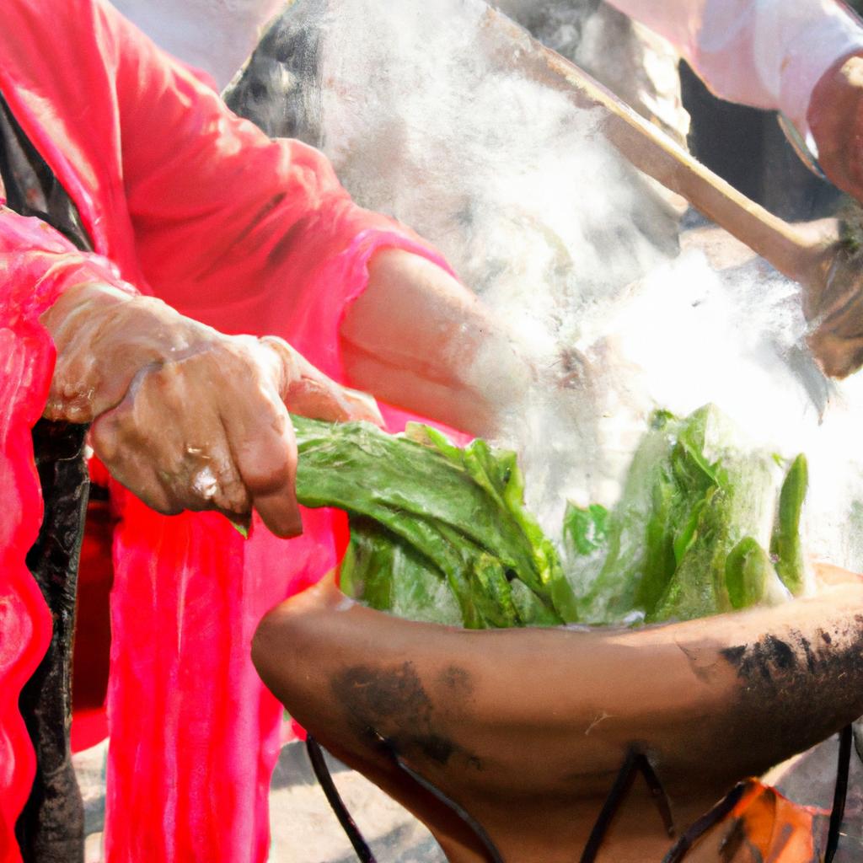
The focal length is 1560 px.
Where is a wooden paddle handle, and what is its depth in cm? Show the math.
Pixel: (673, 163)
Opposite edges: (487, 23), (823, 276)
Apparent span = sqrt((823 - 487)^2 + (276 - 23)^2) = 421 px
True span: about 29.0 cm
Depth = focal length * true span / apparent span = 1560 * 29.0 / 421 = 107.5 cm
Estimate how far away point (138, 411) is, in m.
0.86
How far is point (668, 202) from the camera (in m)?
1.06
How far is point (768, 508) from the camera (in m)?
0.84
